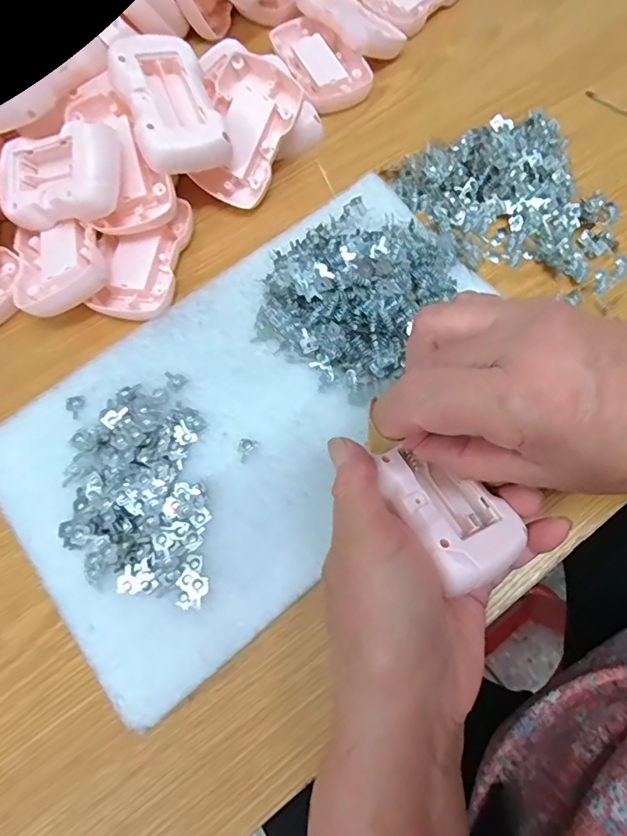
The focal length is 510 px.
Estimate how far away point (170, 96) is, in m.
0.297
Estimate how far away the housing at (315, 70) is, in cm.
39.3
